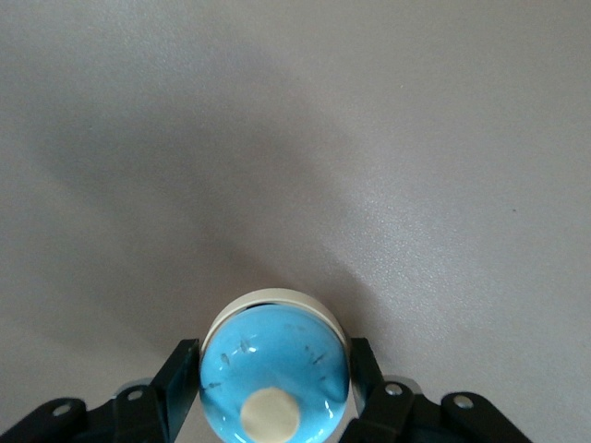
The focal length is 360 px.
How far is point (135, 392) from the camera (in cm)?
11.1
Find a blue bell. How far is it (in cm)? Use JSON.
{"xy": [273, 365], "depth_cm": 12.3}
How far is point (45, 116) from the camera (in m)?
0.145
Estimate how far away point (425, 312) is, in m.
0.159
